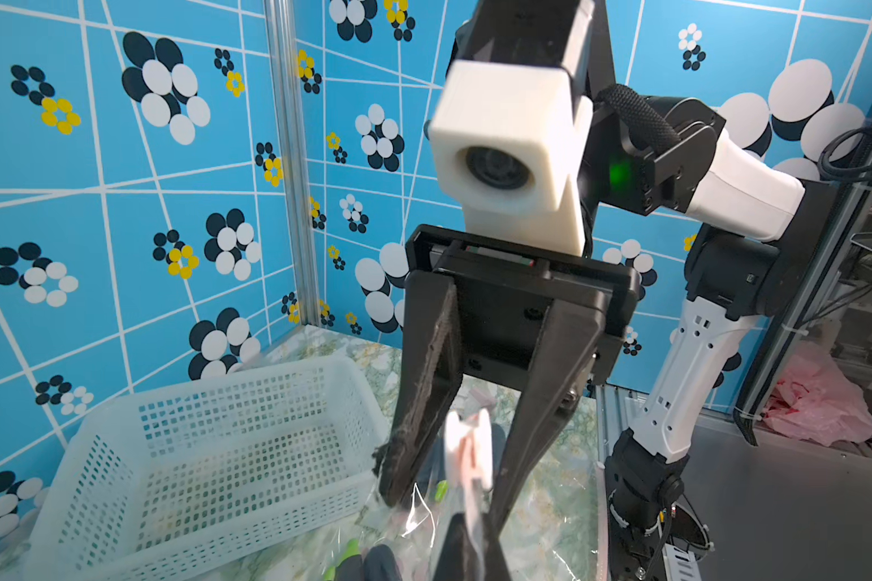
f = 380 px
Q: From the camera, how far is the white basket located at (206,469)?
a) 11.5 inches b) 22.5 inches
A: b
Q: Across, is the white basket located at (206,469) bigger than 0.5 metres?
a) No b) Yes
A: a
